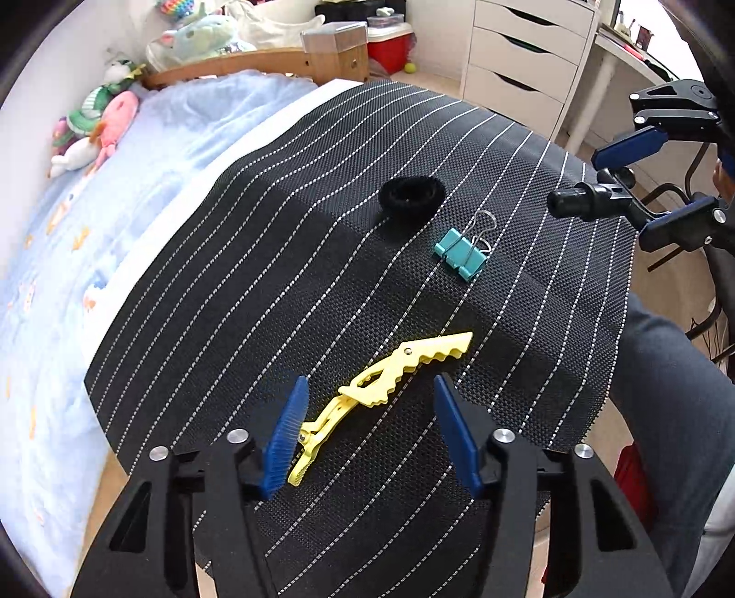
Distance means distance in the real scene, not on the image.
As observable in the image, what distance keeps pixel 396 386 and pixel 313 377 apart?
1.54 inches

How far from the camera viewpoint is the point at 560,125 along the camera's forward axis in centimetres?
57.4

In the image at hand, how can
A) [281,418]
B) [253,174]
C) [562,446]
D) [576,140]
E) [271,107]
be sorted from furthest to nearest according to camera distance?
[576,140] > [271,107] > [253,174] > [562,446] > [281,418]

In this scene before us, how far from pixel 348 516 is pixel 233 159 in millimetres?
266

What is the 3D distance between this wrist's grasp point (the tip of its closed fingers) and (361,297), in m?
0.044

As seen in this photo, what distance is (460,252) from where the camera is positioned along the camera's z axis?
0.136 m

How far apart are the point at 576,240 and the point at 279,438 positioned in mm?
200

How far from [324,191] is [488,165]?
11.9 centimetres

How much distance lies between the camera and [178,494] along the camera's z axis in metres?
0.052

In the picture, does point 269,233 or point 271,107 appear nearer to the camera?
point 269,233

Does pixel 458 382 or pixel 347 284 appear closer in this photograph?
pixel 458 382

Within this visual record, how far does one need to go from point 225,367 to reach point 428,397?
4.14 inches

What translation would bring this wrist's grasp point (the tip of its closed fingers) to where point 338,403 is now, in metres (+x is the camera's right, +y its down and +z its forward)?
(-0.014, 0.004, -0.015)

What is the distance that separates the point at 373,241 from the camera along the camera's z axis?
15.1 cm

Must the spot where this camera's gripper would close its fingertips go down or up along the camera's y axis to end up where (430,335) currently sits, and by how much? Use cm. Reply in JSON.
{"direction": "up", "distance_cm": 2.4}

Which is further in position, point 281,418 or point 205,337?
point 205,337

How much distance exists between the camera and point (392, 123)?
0.195 m

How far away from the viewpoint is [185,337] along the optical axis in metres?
0.144

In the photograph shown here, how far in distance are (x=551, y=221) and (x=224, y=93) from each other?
1.659ft

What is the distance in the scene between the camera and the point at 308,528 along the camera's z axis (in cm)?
10.5

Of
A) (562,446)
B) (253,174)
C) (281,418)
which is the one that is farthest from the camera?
(253,174)

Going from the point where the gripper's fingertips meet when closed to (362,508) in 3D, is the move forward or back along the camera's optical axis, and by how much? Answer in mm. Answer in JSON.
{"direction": "back", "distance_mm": 23}

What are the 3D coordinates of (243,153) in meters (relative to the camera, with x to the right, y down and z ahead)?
(-0.110, -0.137, 0.199)

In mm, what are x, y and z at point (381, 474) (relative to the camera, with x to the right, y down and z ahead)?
(5, 73, 113)

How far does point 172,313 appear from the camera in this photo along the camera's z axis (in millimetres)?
151

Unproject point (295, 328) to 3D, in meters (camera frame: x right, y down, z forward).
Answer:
(-0.038, 0.008, 0.140)

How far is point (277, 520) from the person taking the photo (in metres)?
0.106
